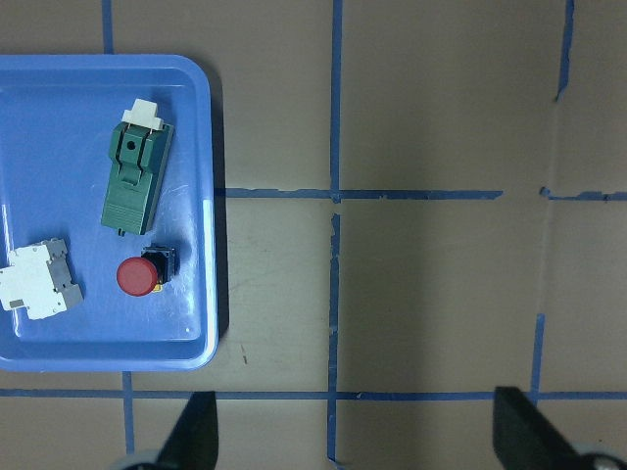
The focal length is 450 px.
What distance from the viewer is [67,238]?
0.504 metres

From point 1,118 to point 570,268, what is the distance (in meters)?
0.649

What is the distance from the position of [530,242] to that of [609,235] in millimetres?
90

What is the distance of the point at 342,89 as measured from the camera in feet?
1.592

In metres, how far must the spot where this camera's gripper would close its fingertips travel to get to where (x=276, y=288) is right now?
0.360

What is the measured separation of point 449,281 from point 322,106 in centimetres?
24.1

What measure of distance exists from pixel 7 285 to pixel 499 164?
0.541 metres

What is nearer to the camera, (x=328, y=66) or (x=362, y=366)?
(x=328, y=66)

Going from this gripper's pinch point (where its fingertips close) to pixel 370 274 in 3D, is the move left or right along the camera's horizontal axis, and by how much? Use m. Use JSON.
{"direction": "right", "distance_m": 0.050}

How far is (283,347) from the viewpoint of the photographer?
0.526 meters

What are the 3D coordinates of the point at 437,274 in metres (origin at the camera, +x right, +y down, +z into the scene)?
(0.138, 0.043, 0.516)

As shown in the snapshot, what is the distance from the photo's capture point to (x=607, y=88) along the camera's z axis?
488mm

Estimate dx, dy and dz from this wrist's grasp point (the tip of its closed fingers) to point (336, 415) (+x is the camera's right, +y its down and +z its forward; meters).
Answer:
(0.012, 0.155, 0.379)

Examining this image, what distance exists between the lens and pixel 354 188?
501 millimetres

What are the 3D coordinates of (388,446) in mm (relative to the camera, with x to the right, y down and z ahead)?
(87, 252, 546)

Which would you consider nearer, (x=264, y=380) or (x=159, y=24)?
(x=159, y=24)

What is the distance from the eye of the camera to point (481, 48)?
48.0 centimetres

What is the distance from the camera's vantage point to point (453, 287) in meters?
0.518

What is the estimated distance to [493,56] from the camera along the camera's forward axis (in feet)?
1.580

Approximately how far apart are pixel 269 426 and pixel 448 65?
45.6cm

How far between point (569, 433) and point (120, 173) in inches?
23.45

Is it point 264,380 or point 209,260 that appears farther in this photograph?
point 264,380

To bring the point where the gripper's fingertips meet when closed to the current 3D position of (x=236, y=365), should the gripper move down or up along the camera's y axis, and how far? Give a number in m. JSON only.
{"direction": "down", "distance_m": 0.093}

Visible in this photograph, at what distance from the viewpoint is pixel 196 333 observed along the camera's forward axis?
521 mm

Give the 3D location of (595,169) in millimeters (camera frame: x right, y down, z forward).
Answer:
(308, -74, 500)
